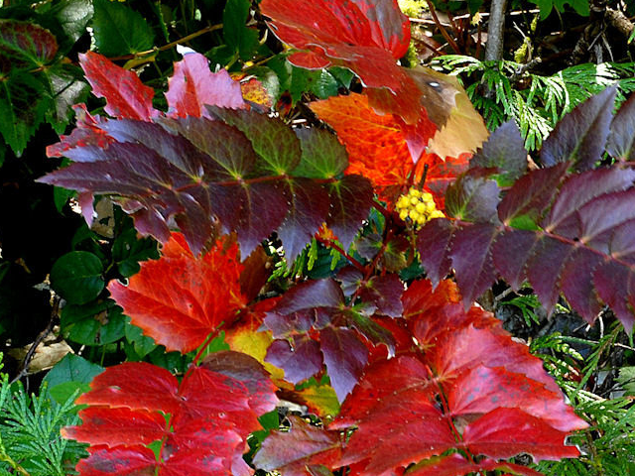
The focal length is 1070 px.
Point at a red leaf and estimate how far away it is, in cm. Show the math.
Pixel: (179, 429)
Endpoints: (65, 435), (272, 408)
Size in the image = sqrt((272 - 65)^2 + (435 - 408)^2) = 209 px
Physical size: about 9.5 cm
Depth = focal length * physical size / size in the image = 1070 * 9.5 / 209 = 48.6 cm
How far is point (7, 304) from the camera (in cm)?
83.7
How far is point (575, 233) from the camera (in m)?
0.447
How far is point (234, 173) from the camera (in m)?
0.463
